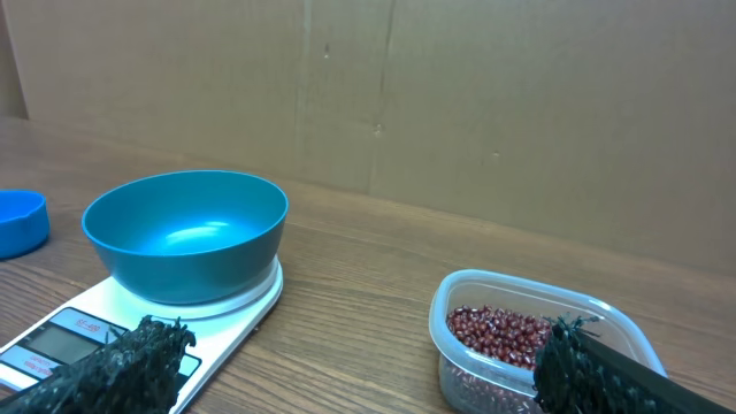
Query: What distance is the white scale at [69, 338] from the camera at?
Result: 11.4 in
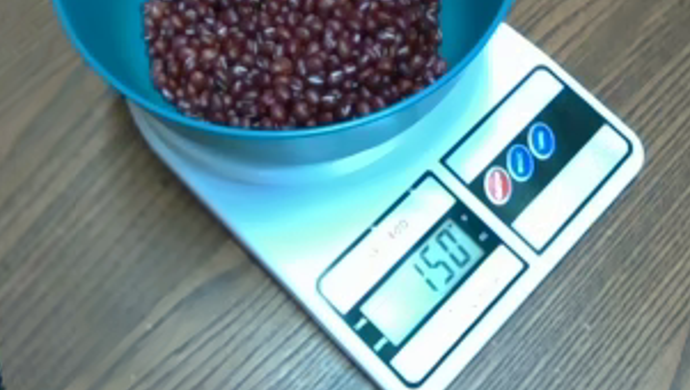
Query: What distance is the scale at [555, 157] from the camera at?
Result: 12.3 in
